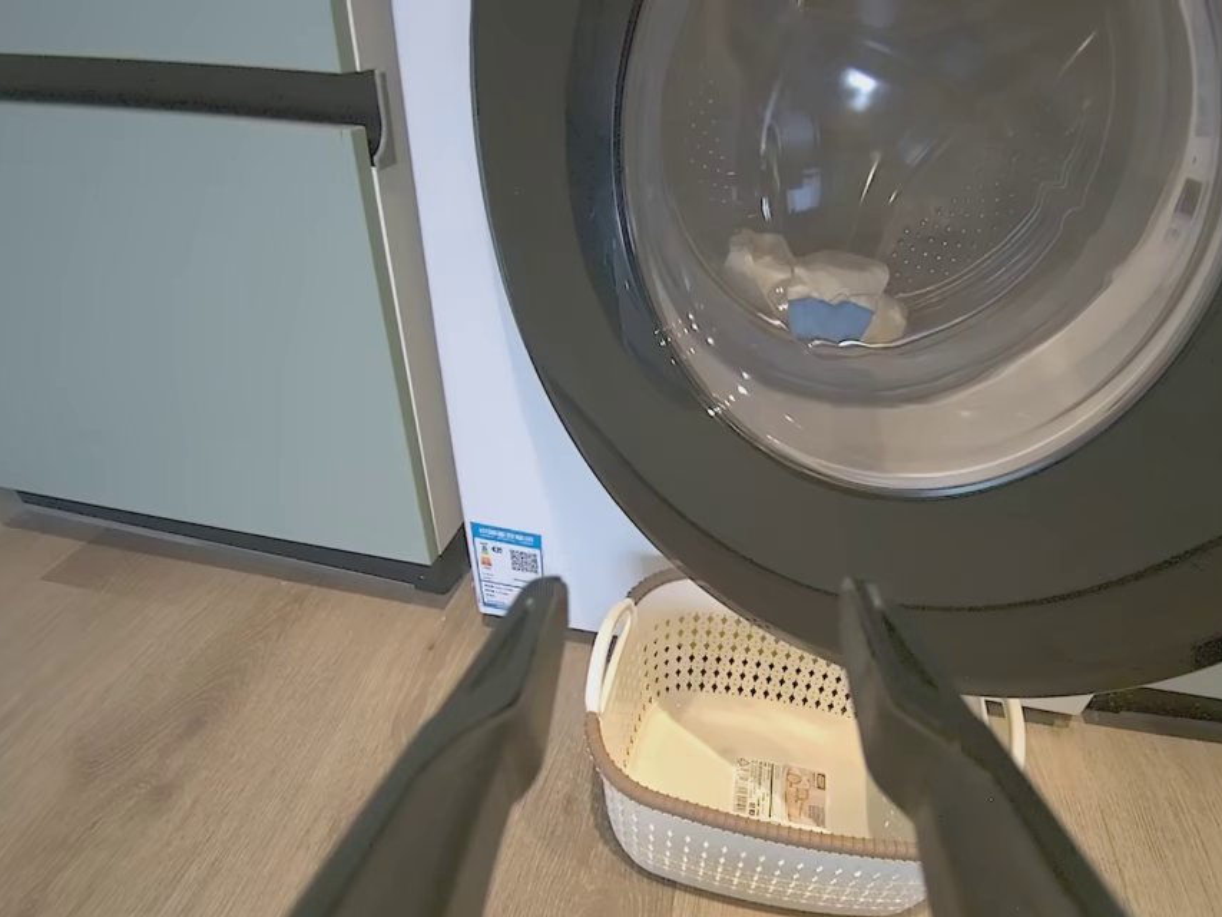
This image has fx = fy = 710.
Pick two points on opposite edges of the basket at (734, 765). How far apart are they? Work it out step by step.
Physical size ≈ 26.9 cm
Endpoints: (650, 579), (799, 909)
Size in the image = sqrt((799 - 650)^2 + (909 - 579)^2) = 362 px
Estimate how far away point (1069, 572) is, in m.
0.31
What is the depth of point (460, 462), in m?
0.59
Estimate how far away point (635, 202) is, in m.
0.44
